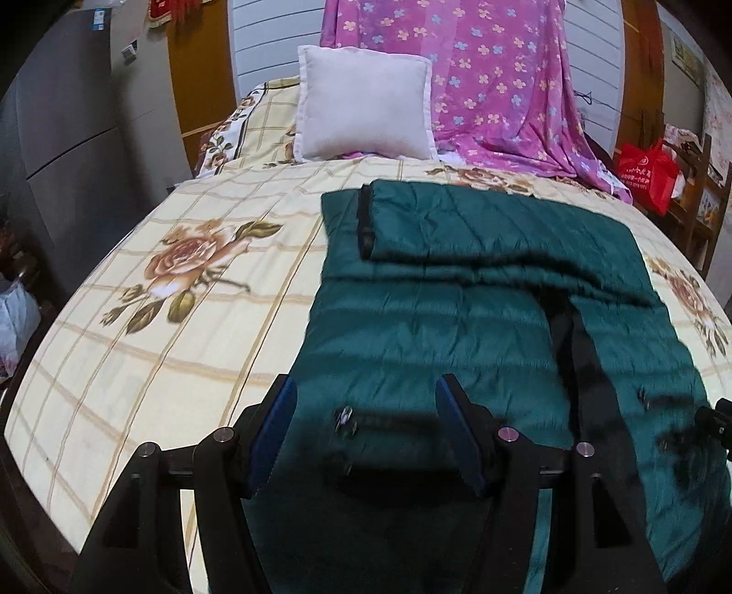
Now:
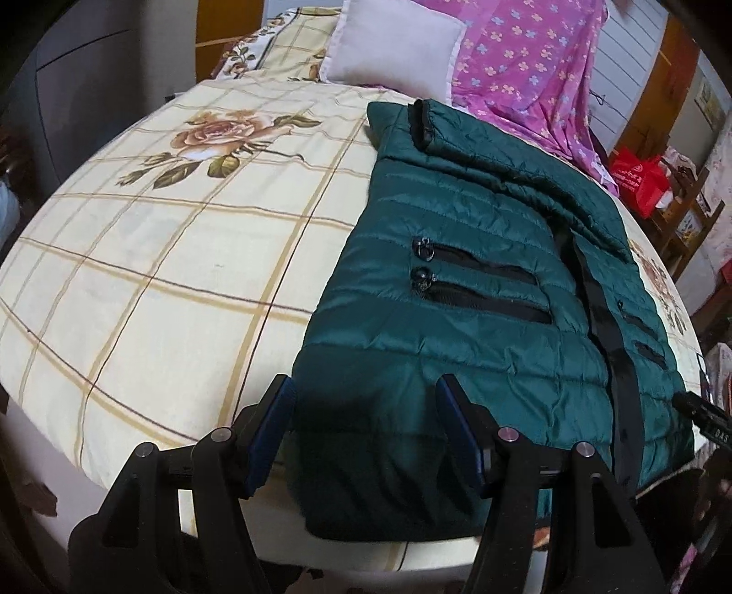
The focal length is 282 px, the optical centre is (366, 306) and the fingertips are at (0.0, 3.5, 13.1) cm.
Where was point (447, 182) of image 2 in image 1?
[398, 297]
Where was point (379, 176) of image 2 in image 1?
[315, 312]
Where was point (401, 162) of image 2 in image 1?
[344, 282]
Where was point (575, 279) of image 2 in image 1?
[569, 397]
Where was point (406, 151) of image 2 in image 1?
[348, 266]
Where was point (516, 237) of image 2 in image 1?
[488, 359]
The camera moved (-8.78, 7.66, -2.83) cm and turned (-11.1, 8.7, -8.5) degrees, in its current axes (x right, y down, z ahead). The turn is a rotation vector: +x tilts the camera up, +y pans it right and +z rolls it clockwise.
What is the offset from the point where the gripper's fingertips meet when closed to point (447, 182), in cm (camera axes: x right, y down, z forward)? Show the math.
In image 1: (398, 297)
Lens distortion: too large to triangulate
Estimated depth ≈ 26.0 cm
Right of the camera ≈ 8.3 cm
Down from the camera ≈ -12.8 cm
Offset = (right, down, depth) - fingertips = (8.3, -12.8, 26.0) - (0.0, 3.5, 13.1) = (8.3, -16.3, 12.9) cm
If I closed now, would that point be between the fingertips? no
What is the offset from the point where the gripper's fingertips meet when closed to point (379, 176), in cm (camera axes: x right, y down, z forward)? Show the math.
In image 1: (315, 312)
Lens distortion: small
Corrected for the turn = (315, 312) rotated by (11.1, -8.7, 8.5) degrees = (272, 245)
Disparity in x = 272 - 379 = -107 px
Pixels from centre = 272 - 366 = -94 px
Depth = (focal length · move right - pixels from centre · move ahead) / disparity = (282 · (-8.78) - (-94) · (-2.83)) / (-107) = (-2475.96 - 266.02) / (-107) = -2741.98 / (-107) = 25.6 cm
Right of the camera ≈ 1.4 cm
Down from the camera ≈ -12.8 cm
Offset = (right, down, depth) - fingertips = (1.4, -12.8, 25.6) - (0.0, 3.5, 13.1) = (1.4, -16.3, 12.5) cm
If I closed now, would that point be between the fingertips? no
